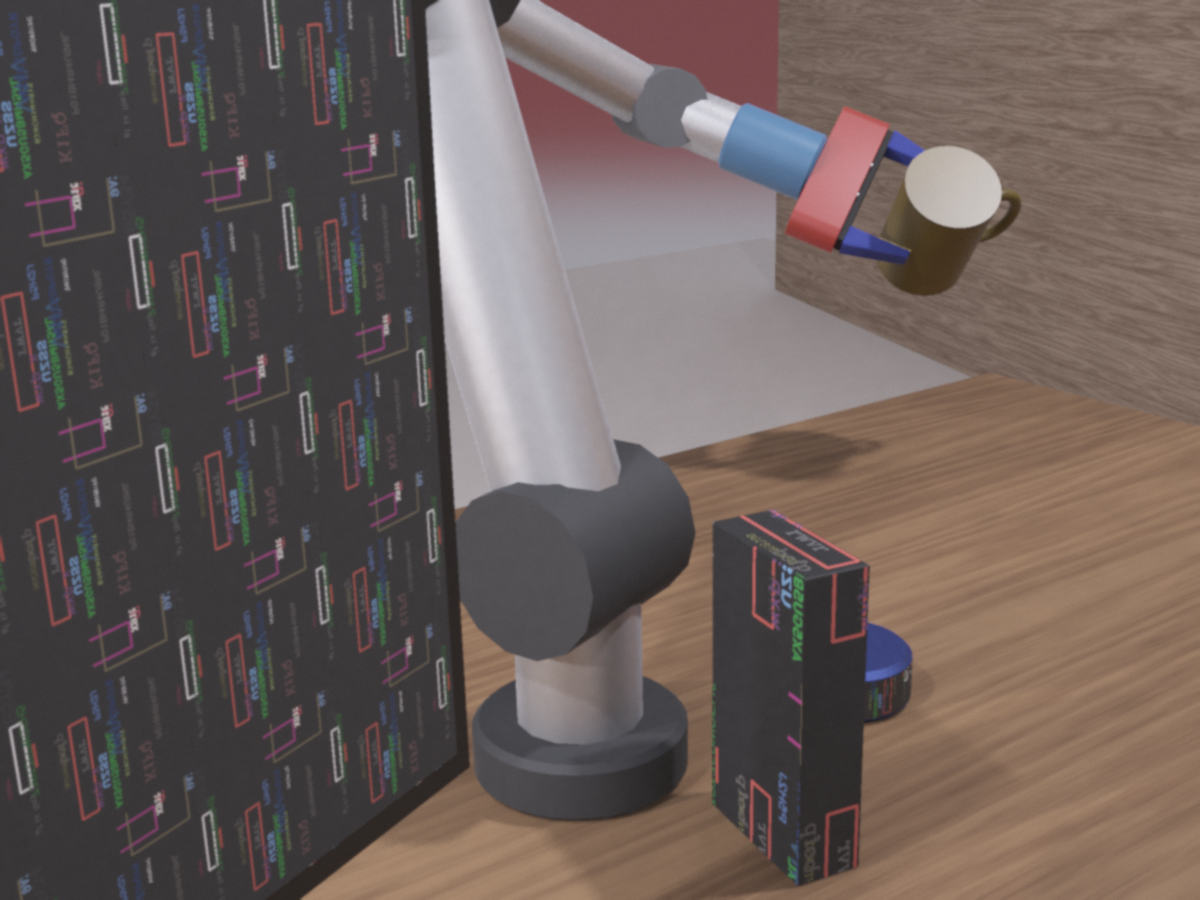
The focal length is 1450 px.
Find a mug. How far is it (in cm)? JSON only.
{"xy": [943, 218], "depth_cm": 118.4}
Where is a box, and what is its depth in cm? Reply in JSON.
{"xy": [789, 691], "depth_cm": 71.4}
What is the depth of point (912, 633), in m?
1.01
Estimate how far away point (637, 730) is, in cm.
82.3
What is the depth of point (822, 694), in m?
0.71
